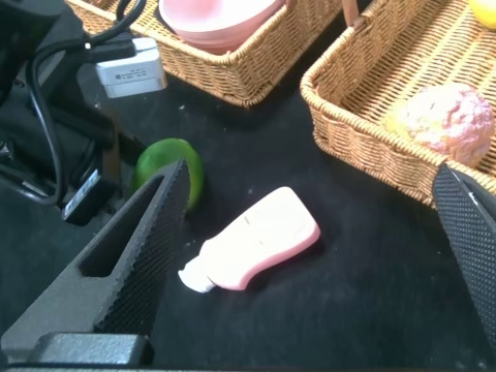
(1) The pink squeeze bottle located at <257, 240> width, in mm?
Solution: In reality, the pink squeeze bottle located at <257, 240> is 46 millimetres wide.
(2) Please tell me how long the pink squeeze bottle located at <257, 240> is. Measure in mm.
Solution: The longest visible dimension of the pink squeeze bottle located at <257, 240> is 113 millimetres.
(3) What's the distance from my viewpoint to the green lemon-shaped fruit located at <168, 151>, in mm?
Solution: The camera sees the green lemon-shaped fruit located at <168, 151> at a depth of 296 millimetres.
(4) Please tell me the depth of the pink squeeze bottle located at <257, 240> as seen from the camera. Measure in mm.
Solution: The range from the camera to the pink squeeze bottle located at <257, 240> is 263 millimetres.
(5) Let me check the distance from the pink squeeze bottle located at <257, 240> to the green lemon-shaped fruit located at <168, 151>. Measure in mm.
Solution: Measured point to point, the pink squeeze bottle located at <257, 240> and the green lemon-shaped fruit located at <168, 151> are 114 millimetres apart.
